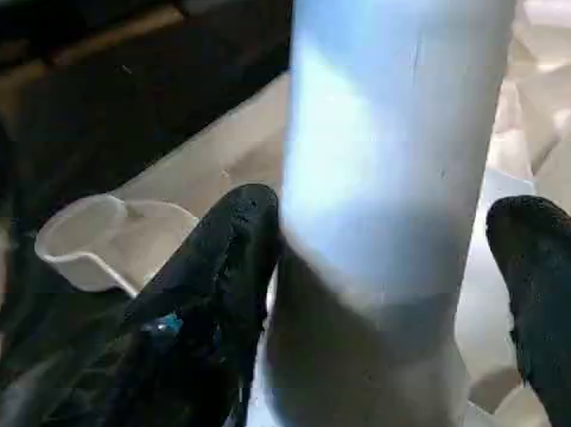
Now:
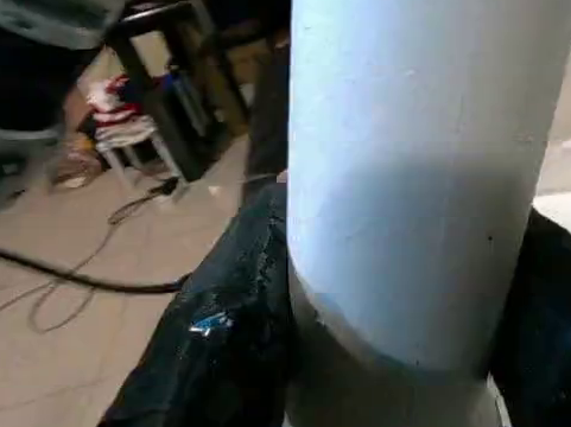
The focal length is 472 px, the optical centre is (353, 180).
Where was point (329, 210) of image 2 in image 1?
moved
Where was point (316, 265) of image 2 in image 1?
moved
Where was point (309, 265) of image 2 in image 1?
moved
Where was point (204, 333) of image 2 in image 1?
on the gripper
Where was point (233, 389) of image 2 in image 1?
on the gripper
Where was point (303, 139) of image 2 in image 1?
moved
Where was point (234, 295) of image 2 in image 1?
on the gripper
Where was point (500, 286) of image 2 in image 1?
on the gripper
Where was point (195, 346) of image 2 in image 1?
on the gripper
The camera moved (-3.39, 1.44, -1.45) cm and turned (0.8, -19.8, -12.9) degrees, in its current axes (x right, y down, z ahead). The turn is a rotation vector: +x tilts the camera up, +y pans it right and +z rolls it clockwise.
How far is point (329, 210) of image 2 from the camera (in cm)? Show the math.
Same point in image 1: it moved, so can't triangulate
Depth by eye ≈ 6.8 cm
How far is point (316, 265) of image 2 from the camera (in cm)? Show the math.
Same point in image 1: it moved, so can't triangulate
Depth by eye ≈ 7.2 cm
